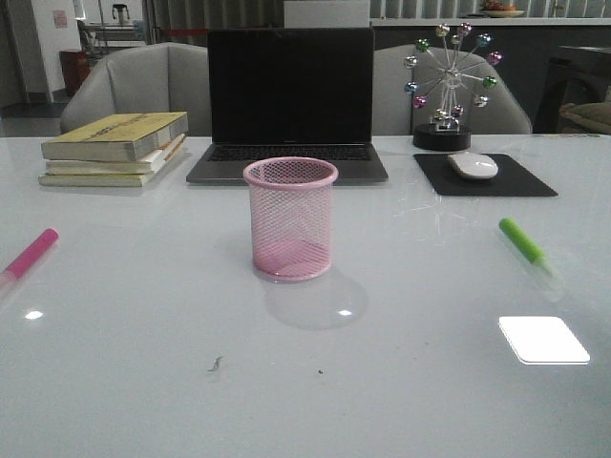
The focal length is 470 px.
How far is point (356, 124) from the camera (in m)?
0.874
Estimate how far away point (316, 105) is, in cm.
86.9
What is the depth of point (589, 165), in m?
0.787
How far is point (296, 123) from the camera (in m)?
0.877
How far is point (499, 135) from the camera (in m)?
1.032
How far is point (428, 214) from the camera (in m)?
0.600
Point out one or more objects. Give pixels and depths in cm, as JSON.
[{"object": "pink highlighter pen", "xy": [49, 237], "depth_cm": 51.3}, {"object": "white computer mouse", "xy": [467, 164], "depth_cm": 70.6}, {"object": "grey laptop", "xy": [296, 91], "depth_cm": 86.4}, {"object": "middle white book", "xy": [145, 165], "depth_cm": 69.7}, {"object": "olive cushion seat", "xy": [596, 116], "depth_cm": 156.1}, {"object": "ferris wheel desk toy", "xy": [441, 131], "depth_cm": 87.7}]
